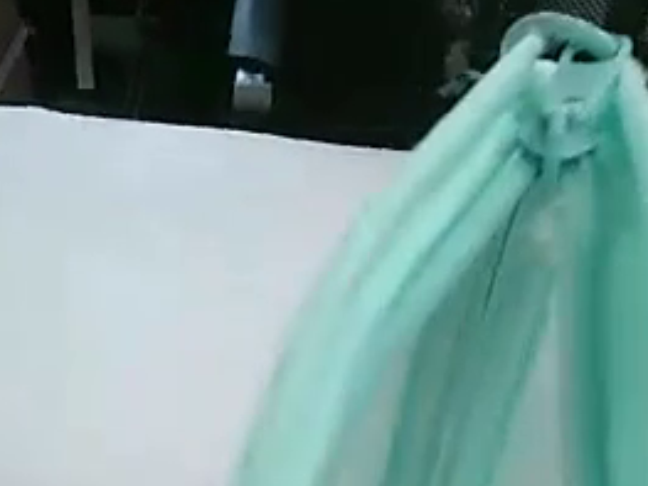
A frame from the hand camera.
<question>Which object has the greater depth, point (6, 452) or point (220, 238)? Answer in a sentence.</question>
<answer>Point (220, 238) is more distant.</answer>
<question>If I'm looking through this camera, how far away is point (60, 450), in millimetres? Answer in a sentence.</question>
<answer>It's 354 millimeters away.</answer>
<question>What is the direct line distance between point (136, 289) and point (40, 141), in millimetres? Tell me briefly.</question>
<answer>About 117 millimeters.</answer>
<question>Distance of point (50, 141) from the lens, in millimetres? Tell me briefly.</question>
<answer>503 millimeters.</answer>
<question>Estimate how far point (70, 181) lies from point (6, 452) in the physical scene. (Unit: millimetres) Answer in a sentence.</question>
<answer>They're about 157 millimeters apart.</answer>
